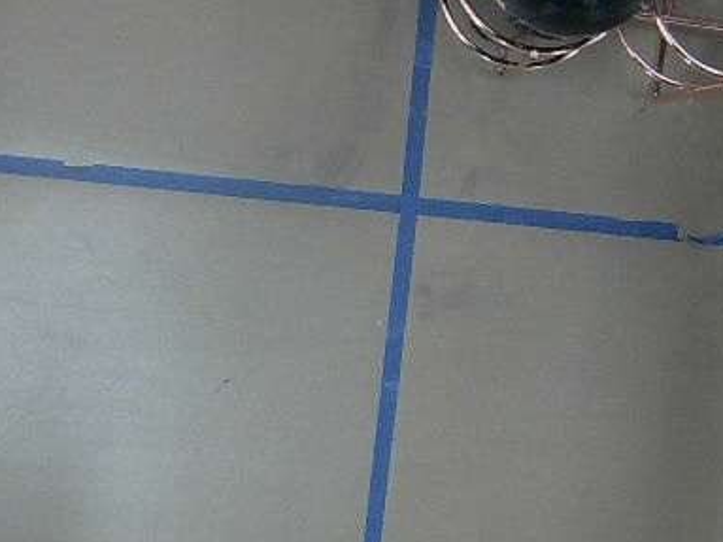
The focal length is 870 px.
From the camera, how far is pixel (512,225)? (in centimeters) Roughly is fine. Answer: around 48 cm
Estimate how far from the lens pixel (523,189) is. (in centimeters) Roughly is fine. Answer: around 48 cm
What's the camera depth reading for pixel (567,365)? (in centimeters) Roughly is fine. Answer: around 49 cm
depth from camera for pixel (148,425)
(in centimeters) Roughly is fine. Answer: around 50 cm
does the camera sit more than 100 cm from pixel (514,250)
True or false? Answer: false
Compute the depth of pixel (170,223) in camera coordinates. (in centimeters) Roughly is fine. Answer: around 49 cm
